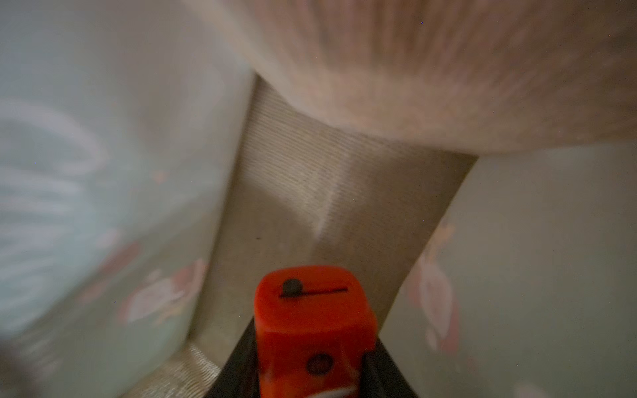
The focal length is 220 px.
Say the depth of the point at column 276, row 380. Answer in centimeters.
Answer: 6.6 centimeters.
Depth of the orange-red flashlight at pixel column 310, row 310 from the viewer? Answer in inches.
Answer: 2.7 inches.
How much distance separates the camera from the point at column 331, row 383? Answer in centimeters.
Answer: 7.0 centimeters.
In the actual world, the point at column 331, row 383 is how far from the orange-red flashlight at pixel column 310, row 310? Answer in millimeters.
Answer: 23 millimeters.
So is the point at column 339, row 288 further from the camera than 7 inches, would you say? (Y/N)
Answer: N.
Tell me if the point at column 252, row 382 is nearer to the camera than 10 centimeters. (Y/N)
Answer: Y.
